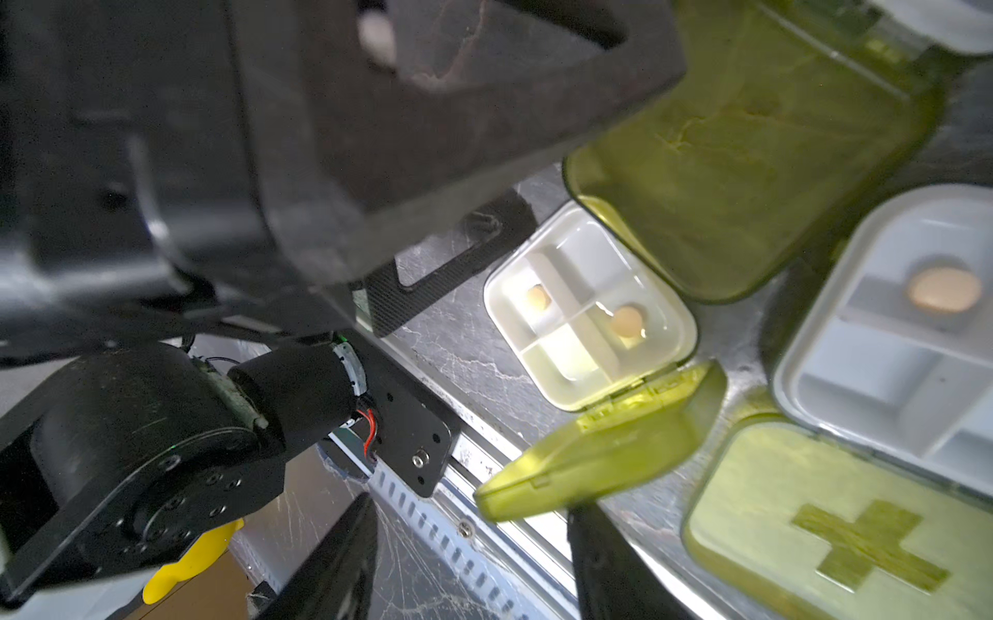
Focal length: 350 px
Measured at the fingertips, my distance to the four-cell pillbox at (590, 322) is 76 millimetres.
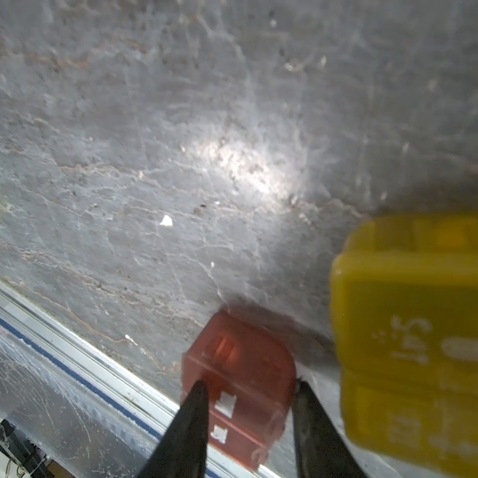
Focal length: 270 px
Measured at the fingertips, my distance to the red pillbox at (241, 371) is 9 millimetres.
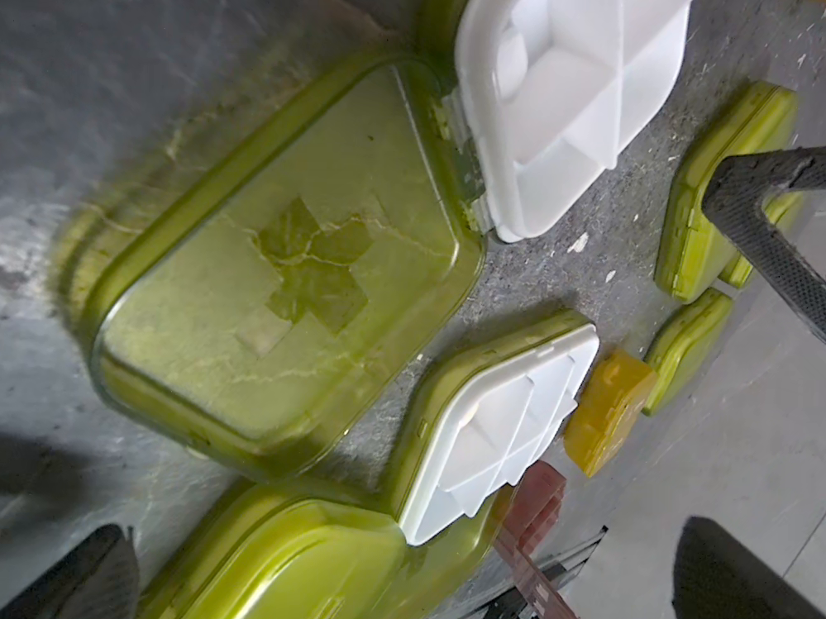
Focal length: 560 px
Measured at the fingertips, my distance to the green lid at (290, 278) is 50 millimetres.
